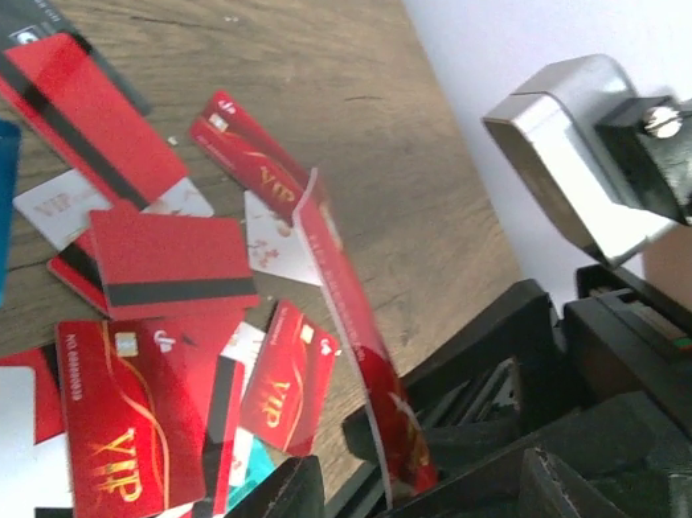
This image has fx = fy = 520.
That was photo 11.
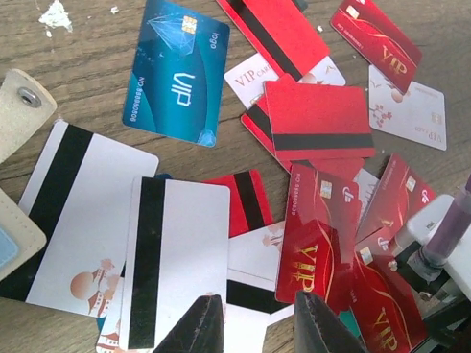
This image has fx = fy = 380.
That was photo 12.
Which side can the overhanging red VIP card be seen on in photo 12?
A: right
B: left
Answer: A
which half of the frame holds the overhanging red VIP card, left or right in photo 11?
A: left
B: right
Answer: A
